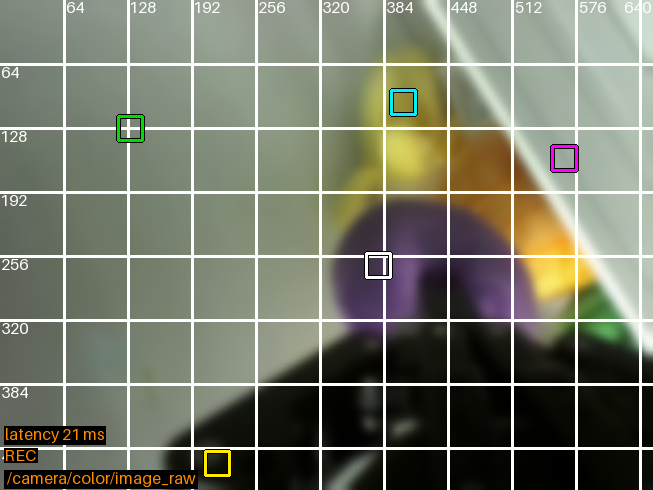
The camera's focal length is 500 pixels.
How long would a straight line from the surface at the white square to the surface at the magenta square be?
4.1in
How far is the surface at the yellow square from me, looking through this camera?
3.3in
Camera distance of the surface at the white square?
6.7in
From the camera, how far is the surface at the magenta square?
8.4in
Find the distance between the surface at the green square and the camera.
12.3in
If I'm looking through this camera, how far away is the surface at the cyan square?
12.2in
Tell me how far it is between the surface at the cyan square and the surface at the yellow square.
10.5in
